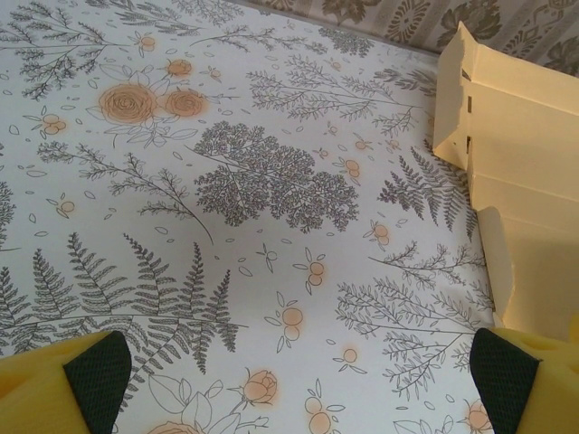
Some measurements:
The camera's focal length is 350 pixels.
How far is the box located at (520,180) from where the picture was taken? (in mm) roughly 325 mm
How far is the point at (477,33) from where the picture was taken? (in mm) roughly 401 mm
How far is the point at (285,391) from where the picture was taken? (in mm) roughly 201 mm
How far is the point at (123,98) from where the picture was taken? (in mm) roughly 266 mm
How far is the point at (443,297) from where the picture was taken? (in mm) roughly 253 mm
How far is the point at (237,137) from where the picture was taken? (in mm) roughly 274 mm
